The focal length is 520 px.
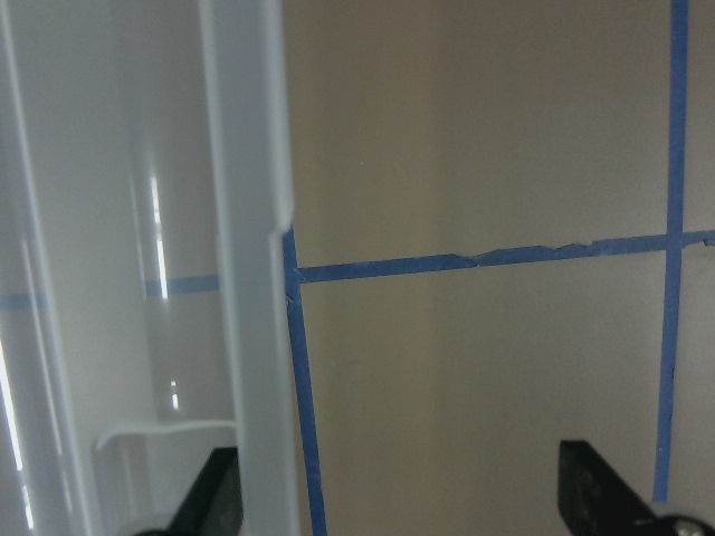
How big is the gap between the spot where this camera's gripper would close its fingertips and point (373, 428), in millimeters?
189

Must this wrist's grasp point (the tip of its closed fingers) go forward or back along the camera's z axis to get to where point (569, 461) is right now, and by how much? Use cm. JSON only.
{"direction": "back", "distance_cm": 2.1}

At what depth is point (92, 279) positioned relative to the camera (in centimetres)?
31.4

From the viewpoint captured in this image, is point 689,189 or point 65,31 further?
point 689,189

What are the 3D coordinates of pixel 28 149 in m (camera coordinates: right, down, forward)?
(-0.193, -0.067, 0.296)

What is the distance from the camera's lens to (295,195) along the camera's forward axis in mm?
307

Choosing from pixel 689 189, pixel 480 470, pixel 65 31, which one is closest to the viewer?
pixel 65 31

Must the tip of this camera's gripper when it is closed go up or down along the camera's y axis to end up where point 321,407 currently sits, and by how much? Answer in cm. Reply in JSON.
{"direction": "down", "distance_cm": 3.3}

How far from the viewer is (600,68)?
0.297 m

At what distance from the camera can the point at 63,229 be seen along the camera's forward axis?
307 millimetres

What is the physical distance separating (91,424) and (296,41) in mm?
273

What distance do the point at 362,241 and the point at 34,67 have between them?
8.23 inches

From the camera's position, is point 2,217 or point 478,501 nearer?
point 2,217

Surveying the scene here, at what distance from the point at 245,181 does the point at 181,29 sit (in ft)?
0.292

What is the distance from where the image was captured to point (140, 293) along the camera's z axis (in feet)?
1.039

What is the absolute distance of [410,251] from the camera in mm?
317

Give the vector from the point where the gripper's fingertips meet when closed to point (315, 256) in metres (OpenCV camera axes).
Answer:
(-0.041, -0.065, 0.156)

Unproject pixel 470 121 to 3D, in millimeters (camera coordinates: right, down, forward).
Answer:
(62, -84, 301)

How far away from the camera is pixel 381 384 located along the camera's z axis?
0.336m

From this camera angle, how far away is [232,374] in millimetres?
329

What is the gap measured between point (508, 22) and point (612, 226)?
136 millimetres

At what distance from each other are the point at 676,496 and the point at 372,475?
0.216m

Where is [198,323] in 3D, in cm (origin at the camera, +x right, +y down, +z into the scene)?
(-10.4, 3.7, 32.2)

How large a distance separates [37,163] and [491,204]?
0.267m

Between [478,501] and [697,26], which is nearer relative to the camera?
[697,26]

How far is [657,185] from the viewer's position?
0.313m

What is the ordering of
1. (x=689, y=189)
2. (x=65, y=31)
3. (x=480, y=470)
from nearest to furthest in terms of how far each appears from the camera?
(x=65, y=31) < (x=689, y=189) < (x=480, y=470)
